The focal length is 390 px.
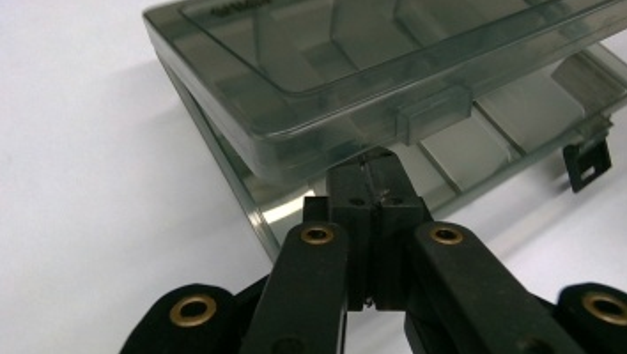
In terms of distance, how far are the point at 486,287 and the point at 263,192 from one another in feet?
0.429

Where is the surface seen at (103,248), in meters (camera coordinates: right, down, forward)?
(-0.087, 0.030, 0.164)

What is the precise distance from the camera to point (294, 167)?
3.48 inches

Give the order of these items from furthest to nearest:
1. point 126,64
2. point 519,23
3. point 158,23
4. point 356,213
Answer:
point 126,64 > point 158,23 > point 519,23 > point 356,213

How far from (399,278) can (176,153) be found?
14.0 centimetres

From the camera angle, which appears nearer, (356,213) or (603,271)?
(356,213)

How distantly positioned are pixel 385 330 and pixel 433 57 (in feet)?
0.356

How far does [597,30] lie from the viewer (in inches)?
4.73

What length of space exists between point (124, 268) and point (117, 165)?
50mm

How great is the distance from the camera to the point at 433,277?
0.065m

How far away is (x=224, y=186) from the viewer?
0.181m

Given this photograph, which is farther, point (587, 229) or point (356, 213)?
point (587, 229)

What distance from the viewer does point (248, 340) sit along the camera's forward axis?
0.053 m

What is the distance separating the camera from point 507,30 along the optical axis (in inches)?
4.10

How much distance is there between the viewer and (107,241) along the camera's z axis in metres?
0.165

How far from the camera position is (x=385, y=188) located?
0.284ft

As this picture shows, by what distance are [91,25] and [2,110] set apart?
68 millimetres

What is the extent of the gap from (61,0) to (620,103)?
31.0 centimetres

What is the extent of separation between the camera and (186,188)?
18.0 cm

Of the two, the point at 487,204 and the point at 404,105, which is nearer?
the point at 404,105

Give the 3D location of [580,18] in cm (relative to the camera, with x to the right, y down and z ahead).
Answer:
(7.9, -4.7, 10.9)

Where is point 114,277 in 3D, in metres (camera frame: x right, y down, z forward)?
(-0.080, 0.040, 0.158)

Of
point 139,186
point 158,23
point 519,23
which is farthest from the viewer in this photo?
point 139,186
